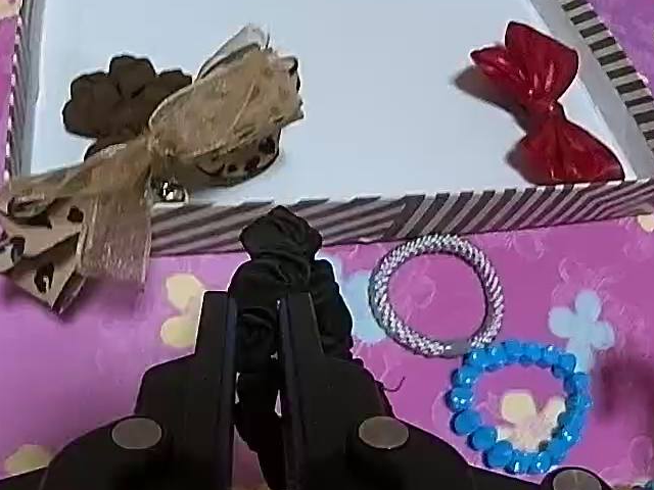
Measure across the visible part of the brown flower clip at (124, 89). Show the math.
True span ≈ 4.6 cm
Edge pixels: (74, 135), (153, 64)
Span in pixels = √((153 - 74)² + (135 - 64)²) = 106 px
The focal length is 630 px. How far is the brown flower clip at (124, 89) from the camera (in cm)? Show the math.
Depth = focal length × true span / span in pixels = 630 × 4.6 / 106 = 27.3 cm
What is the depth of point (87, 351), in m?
0.213
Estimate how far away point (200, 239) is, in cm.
23.3
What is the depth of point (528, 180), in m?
0.300
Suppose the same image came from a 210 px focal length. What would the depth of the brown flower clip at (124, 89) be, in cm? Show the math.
Depth = focal length × true span / span in pixels = 210 × 4.6 / 106 = 9.1 cm
